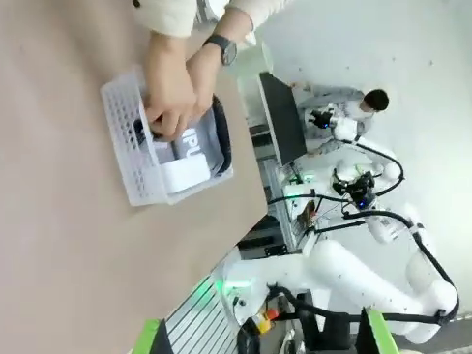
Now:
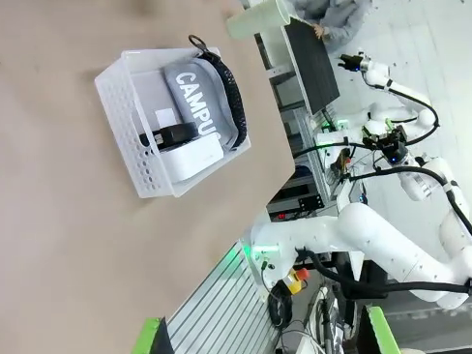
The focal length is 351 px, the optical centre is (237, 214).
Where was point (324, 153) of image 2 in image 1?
[291, 204]
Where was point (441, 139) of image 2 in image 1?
[404, 195]
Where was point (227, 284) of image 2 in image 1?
[199, 316]
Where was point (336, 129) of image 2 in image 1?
[303, 182]
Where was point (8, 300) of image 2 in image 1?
[1, 274]
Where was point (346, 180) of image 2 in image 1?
[311, 232]
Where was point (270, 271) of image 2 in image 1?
[241, 307]
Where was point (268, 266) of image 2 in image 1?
[239, 302]
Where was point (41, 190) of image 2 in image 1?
[45, 176]
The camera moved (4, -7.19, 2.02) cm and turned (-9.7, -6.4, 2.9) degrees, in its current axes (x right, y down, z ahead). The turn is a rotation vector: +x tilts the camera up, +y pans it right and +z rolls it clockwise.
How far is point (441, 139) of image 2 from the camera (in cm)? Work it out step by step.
Match in image 1: (404, 195)
Lens distortion: too large to triangulate
Depth ~ 279.1 cm
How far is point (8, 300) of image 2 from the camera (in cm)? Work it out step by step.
Match in image 1: (1, 274)
Lens distortion: too large to triangulate
Depth ~ 31.0 cm
